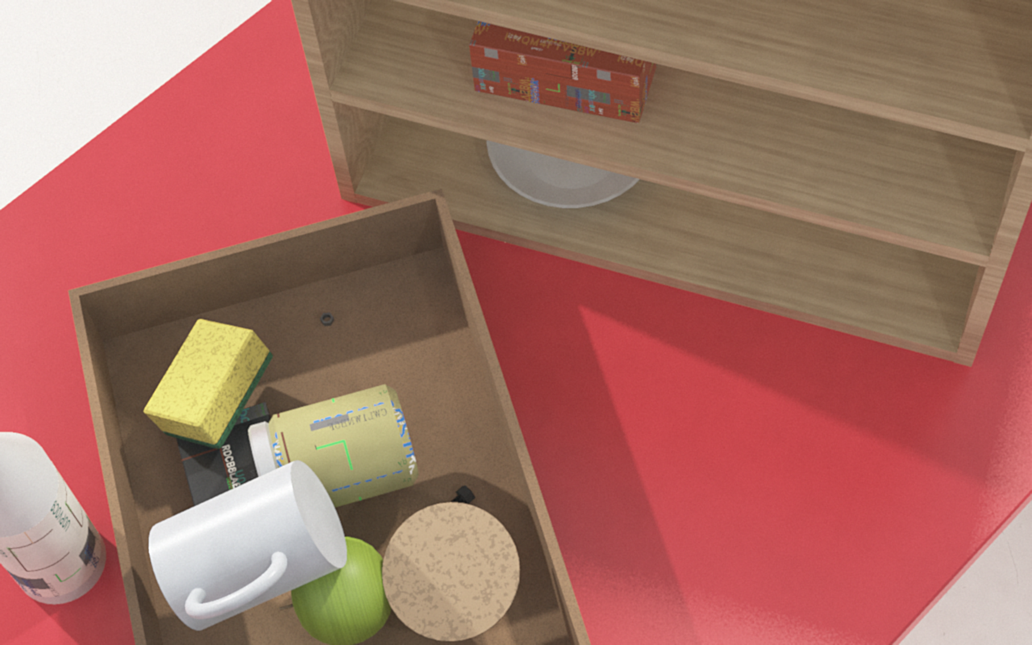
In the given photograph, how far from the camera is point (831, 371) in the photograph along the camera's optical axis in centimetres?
137.9

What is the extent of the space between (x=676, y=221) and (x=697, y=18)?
0.934 feet

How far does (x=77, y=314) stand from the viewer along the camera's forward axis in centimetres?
135.4

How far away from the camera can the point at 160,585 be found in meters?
1.190

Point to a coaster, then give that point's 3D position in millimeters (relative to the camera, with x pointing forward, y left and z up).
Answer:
(451, 572), at (1242, 46, -175)

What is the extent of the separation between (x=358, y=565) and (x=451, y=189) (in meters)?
0.365

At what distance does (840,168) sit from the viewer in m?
1.285

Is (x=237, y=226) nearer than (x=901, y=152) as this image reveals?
No

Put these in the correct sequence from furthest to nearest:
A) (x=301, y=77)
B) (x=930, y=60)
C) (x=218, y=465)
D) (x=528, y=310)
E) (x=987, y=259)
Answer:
(x=301, y=77), (x=528, y=310), (x=218, y=465), (x=987, y=259), (x=930, y=60)

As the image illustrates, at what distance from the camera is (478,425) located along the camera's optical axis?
4.492 ft

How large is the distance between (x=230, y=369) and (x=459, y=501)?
0.647 feet

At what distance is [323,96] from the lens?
53.36 inches

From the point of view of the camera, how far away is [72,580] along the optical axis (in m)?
1.294

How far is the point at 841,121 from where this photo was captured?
1.306m

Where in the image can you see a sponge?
[209,383]

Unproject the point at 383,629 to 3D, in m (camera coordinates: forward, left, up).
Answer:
(1.292, 0.097, -0.224)

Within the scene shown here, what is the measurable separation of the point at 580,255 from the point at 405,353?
16.3 centimetres

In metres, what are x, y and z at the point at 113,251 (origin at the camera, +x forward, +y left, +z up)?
(1.470, 0.335, 0.059)

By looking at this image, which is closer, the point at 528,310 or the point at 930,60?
the point at 930,60
